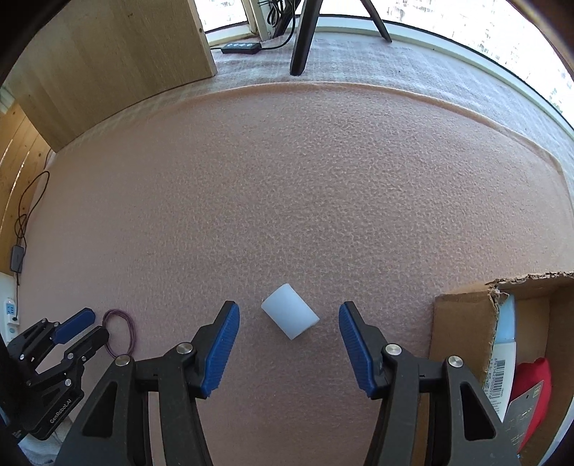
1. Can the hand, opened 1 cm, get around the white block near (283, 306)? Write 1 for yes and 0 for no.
0
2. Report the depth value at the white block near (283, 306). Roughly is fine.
~13 cm
